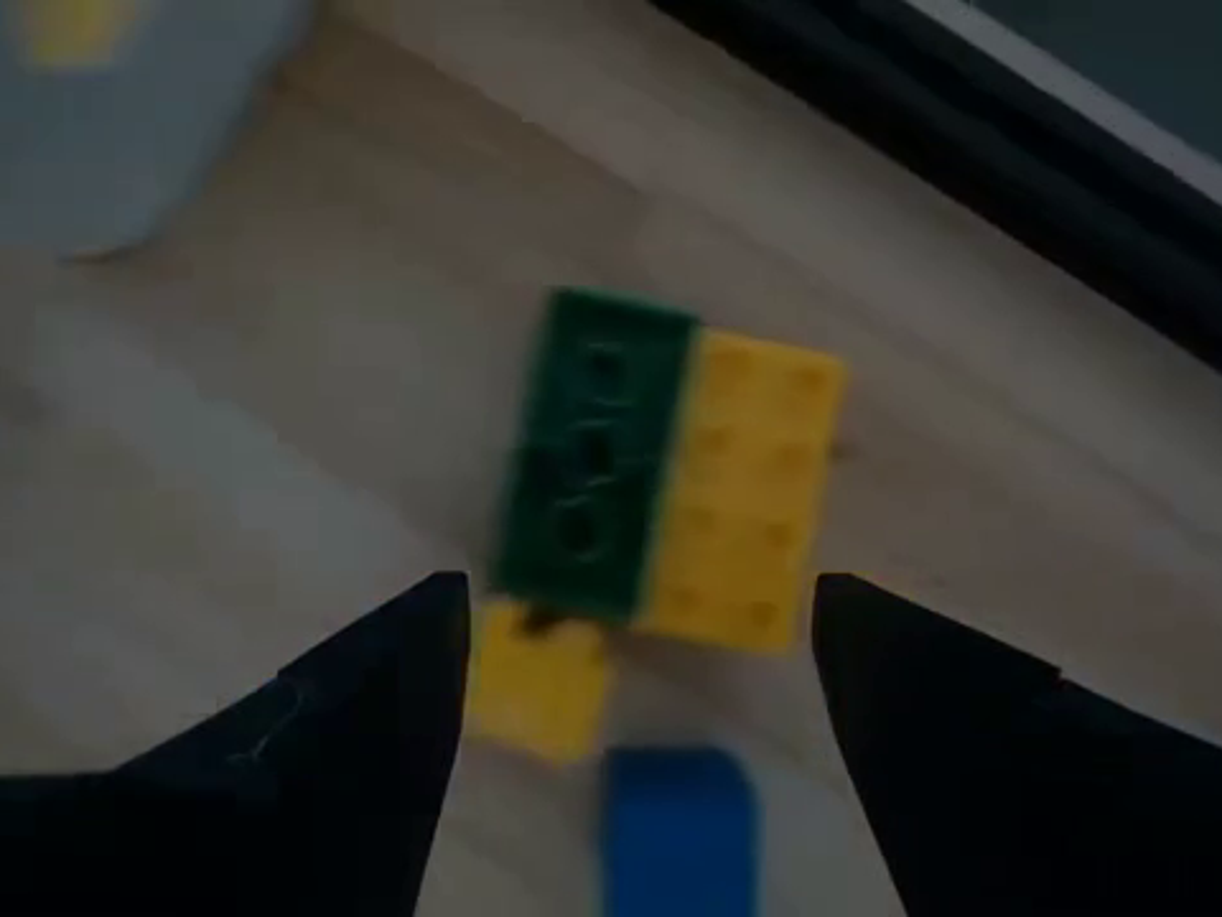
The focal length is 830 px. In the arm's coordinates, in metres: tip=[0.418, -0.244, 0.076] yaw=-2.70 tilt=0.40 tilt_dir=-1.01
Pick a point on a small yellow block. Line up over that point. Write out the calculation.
Small yellow block: at (540, 686)
Where the gripper would land: (635, 564)
Error right in the picture ~ -0.019 m
Error up in the picture ~ -0.023 m
Picture right, in the arm's axes = (cos(yaw), sin(yaw)) = (cos(-2.70), sin(-2.70)) = (-0.904, -0.427)
Picture up, in the arm's axes = (-sin(yaw), cos(yaw)) = (0.427, -0.904)
Move = error right * picture right + error up * picture up = -0.019 * (-0.904, -0.427) + (-0.023) * (0.427, -0.904) = (0.007, 0.029) m
Goal = tip + move = (0.418, -0.244) + (0.007, 0.029) = (0.425, -0.215) m
Length of the move = sqrt(0.007**2 + 0.029**2) = 0.030 m
Lined up already (within 0.02 m)? 0.030 >= 0.02, so no
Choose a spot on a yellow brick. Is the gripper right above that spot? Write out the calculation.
Yellow brick: at (765, 492)
Where the gripper would land: (635, 564)
Error right in the picture ~ 0.027 m
Error up in the picture ~ 0.015 m
Picture right, in the arm's axes = (cos(yaw), sin(yaw)) = (cos(-2.70), sin(-2.70)) = (-0.904, -0.427)
Picture up, in the arm's axes = (-sin(yaw), cos(yaw)) = (0.427, -0.904)
Move = error right * picture right + error up * picture up = 0.027 * (-0.904, -0.427) + 0.015 * (0.427, -0.904) = (-0.018, -0.025) m
Goal = tip + move = (0.418, -0.244) + (-0.018, -0.025) = (0.400, -0.269) m
Length of the move = sqrt((-0.018)**2 + (-0.025)**2) = 0.031 m
Lined up (within 0.02 m)? 0.031 >= 0.02, so no
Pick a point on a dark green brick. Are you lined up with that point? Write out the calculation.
Dark green brick: at (594, 459)
Where the gripper would land: (635, 564)
Error right in the picture ~ -0.009 m
Error up in the picture ~ 0.022 m
Picture right, in the arm's axes = (cos(yaw), sin(yaw)) = (cos(-2.70), sin(-2.70)) = (-0.904, -0.427)
Picture up, in the arm's axes = (-sin(yaw), cos(yaw)) = (0.427, -0.904)
Move = error right * picture right + error up * picture up = -0.009 * (-0.904, -0.427) + 0.022 * (0.427, -0.904) = (0.018, -0.016) m
Goal = tip + move = (0.418, -0.244) + (0.018, -0.016) = (0.436, -0.260) m
Length of the move = sqrt(0.018**2 + (-0.016)**2) = 0.024 m
Lined up (within 0.02 m)? 0.024 >= 0.02, so no
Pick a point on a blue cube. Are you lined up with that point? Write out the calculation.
Blue cube: at (678, 803)
Where the gripper would land: (635, 564)
Error right in the picture ~ 0.008 m
Error up in the picture ~ -0.046 m
Picture right, in the arm's axes = (cos(yaw), sin(yaw)) = (cos(-2.70), sin(-2.70)) = (-0.904, -0.427)
Picture up, in the arm's axes = (-sin(yaw), cos(yaw)) = (0.427, -0.904)
Move = error right * picture right + error up * picture up = 0.008 * (-0.904, -0.427) + (-0.046) * (0.427, -0.904) = (-0.027, 0.038) m
Goal = tip + move = (0.418, -0.244) + (-0.027, 0.038) = (0.391, -0.206) m
Length of the move = sqrt((-0.027)**2 + 0.038**2) = 0.047 m
Lined up (within 0.02 m)? 0.047 >= 0.02, so no
